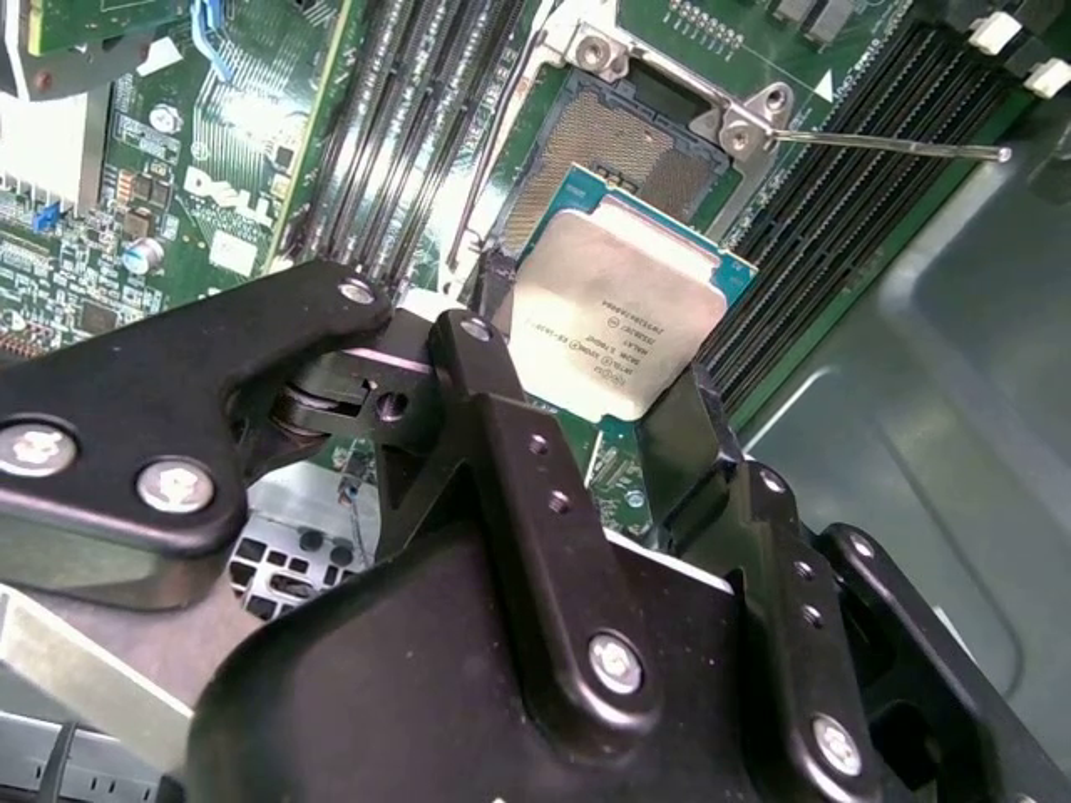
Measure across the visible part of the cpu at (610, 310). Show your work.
Real span: about 4.5 cm
Edge pixels: (521, 259), (692, 357)
Span in pixels = sqrt((692 - 521)^2 + (357 - 259)^2) = 197 px
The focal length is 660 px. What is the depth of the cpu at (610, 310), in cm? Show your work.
Depth = focal length * real span / span in pixels = 660 * 4.5 / 197 = 15.1 cm
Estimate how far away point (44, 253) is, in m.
0.209
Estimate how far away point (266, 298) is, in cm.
9.3
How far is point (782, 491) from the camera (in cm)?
12.0
